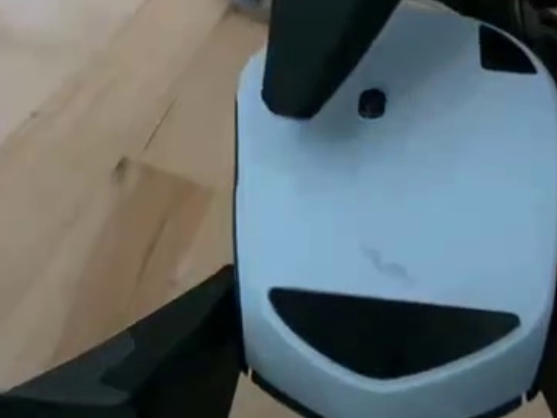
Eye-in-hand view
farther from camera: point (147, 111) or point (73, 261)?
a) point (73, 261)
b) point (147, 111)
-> b) point (147, 111)
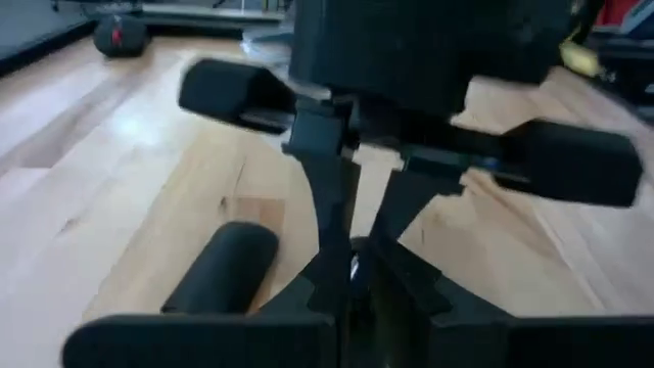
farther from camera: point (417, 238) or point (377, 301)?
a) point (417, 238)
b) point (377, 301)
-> a) point (417, 238)
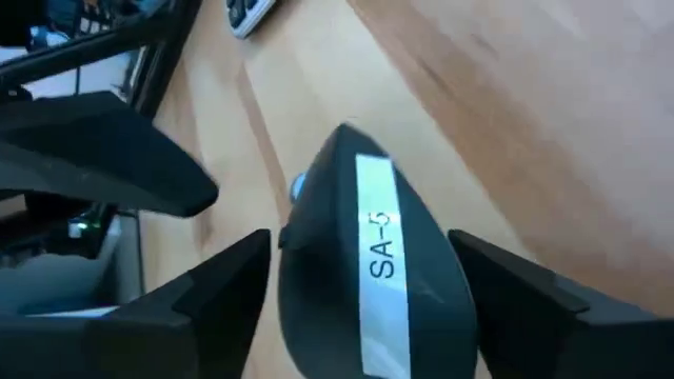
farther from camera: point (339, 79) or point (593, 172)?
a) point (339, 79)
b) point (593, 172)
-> a) point (339, 79)
